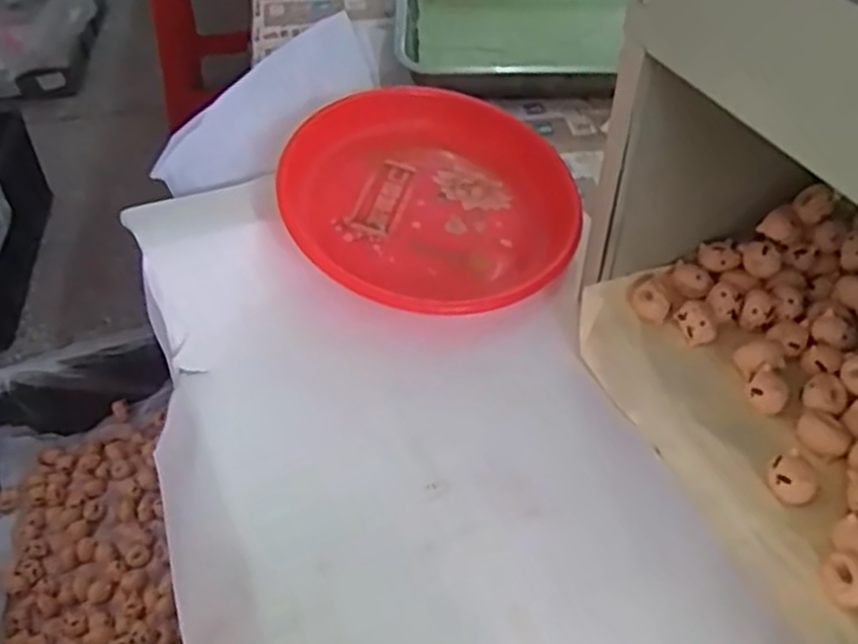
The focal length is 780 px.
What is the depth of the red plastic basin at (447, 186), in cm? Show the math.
Opposite edges: (275, 199), (580, 199)
Real span: about 24.6 cm
Span in pixels = 580 - 275 = 305 px
Depth = focal length * real span / span in pixels = 780 * 24.6 / 305 = 62.9 cm
